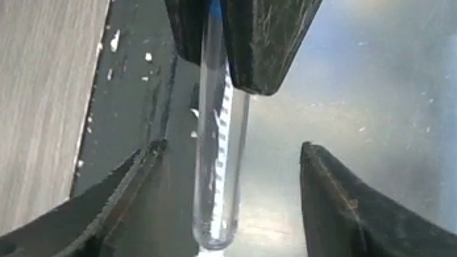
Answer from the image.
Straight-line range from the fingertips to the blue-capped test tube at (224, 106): 2.7 cm.
